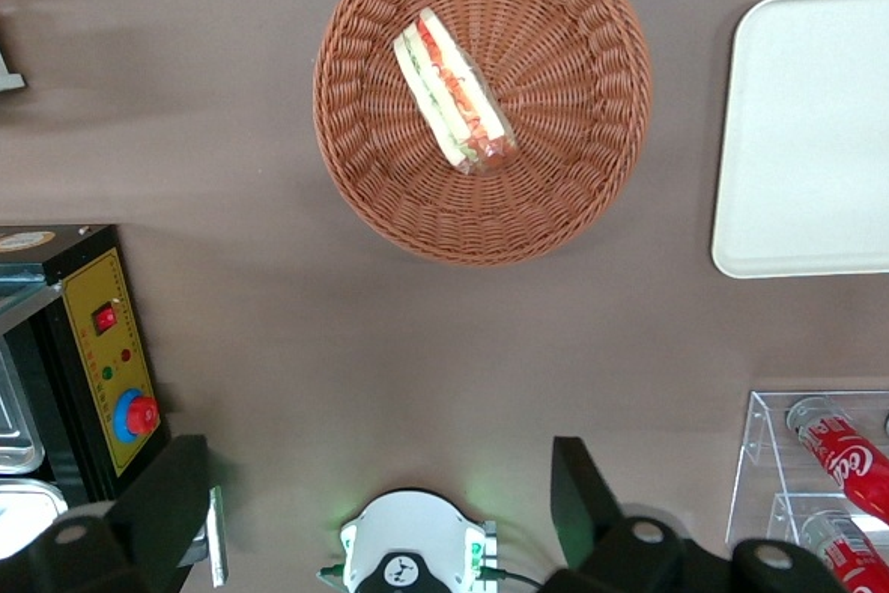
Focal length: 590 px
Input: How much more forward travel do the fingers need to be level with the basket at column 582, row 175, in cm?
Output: Still 40.4 centimetres.
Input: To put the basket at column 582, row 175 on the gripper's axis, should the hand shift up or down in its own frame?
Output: In the gripper's frame, pointing straight at the basket at column 582, row 175 requires the gripper to move up.
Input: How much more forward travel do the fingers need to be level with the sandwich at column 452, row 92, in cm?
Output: Still 32.8 centimetres.
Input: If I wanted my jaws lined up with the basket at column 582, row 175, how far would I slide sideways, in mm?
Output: About 161 millimetres to the right.
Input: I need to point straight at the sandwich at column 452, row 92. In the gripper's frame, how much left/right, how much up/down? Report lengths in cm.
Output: It's 3.3 centimetres to the right and 13.2 centimetres up.
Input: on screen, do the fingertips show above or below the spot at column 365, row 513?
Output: The fingertips appear above the spot at column 365, row 513 in the photo.
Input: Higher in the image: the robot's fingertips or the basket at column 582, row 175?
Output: The basket at column 582, row 175 is higher in the image.
